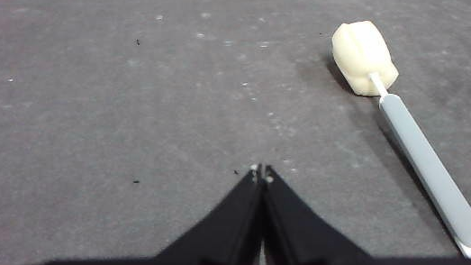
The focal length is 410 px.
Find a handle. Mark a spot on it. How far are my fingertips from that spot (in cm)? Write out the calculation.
Where the fingertips would meet: at (261, 179), depth ≈ 13.3 cm
Handle: at (469, 235), depth ≈ 25.5 cm
Ahead = object depth - fingertip depth = 25.5 - 13.3 = 12.2 cm
Right of the fingertips ≈ 12.9 cm
Down from the fingertips ≈ 5.9 cm
Total distance = sqrt(ahead^2 + right^2 + down^2) = sqrt(12.2^2 + 12.9^2 + 5.9^2) = 18.7 cm
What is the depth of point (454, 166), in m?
0.328
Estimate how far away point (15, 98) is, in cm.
38.3
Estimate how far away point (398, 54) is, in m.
0.505
